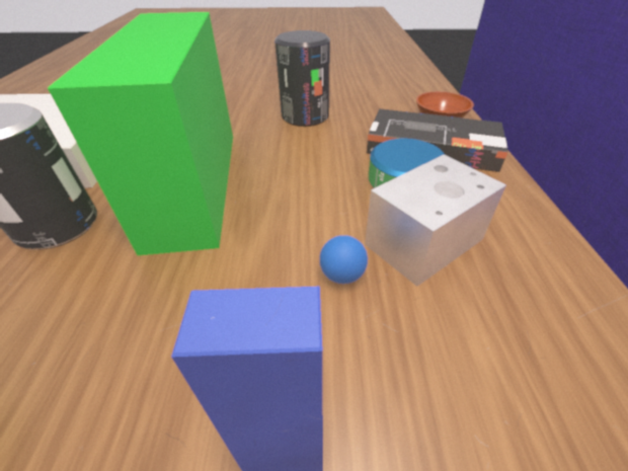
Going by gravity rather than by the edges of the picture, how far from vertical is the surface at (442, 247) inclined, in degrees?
0
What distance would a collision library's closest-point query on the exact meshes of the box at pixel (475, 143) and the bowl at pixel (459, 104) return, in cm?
0.7
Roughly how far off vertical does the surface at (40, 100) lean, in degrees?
90
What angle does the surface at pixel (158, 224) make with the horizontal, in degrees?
90
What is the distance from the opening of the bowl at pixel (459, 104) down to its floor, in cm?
2.2
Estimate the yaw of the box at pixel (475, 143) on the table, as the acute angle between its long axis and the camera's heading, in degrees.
72
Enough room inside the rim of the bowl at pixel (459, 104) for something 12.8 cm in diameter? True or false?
False
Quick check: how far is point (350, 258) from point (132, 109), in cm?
18.1
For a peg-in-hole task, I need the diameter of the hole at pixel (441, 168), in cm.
1.3
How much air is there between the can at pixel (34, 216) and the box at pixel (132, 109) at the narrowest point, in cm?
5.2
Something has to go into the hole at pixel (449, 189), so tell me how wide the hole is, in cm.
2.4
